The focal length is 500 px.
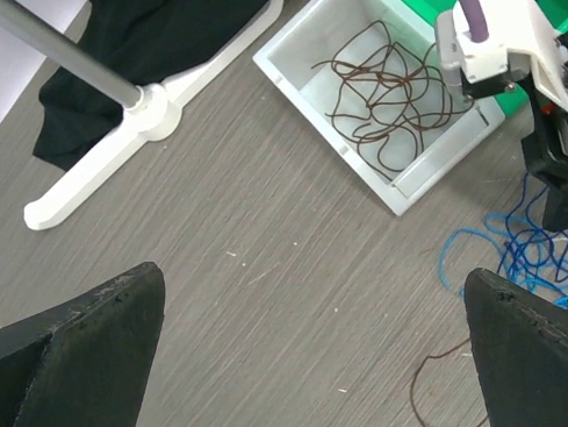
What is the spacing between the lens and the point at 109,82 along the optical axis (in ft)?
1.59

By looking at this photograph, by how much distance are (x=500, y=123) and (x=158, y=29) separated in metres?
0.35

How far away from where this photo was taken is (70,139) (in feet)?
1.89

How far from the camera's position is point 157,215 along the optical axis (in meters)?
0.54

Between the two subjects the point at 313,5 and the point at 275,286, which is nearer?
the point at 313,5

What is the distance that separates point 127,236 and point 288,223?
185 millimetres

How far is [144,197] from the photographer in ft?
1.80

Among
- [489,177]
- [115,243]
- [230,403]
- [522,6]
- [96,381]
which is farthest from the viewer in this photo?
[115,243]

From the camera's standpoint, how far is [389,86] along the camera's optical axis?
0.46m

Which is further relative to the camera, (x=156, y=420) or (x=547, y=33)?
(x=156, y=420)

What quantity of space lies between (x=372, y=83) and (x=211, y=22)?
171 mm

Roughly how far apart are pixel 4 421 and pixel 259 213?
420 millimetres

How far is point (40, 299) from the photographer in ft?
1.90

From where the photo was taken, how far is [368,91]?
0.47m

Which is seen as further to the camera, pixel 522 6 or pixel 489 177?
pixel 489 177

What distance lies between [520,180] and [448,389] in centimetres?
18.3

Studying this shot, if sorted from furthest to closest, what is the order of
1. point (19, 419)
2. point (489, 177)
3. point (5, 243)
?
point (5, 243), point (489, 177), point (19, 419)

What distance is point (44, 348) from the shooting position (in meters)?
0.09

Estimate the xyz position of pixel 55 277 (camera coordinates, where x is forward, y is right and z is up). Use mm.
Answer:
(575, -253, -71)

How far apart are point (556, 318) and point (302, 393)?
1.250ft

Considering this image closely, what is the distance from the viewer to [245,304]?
0.48 meters

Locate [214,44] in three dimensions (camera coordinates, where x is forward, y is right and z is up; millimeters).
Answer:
(510, -69, 170)

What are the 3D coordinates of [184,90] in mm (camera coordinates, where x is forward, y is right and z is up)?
(535, -104, 129)
